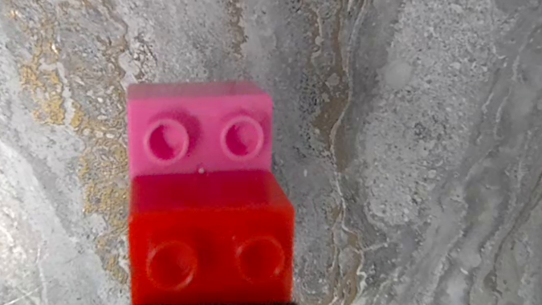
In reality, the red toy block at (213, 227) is 3.0 centimetres wide.
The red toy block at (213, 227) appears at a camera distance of 9.8 centimetres.
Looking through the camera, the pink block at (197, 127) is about 10.8 centimetres away.
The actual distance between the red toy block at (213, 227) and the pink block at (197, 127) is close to 2.0 centimetres.
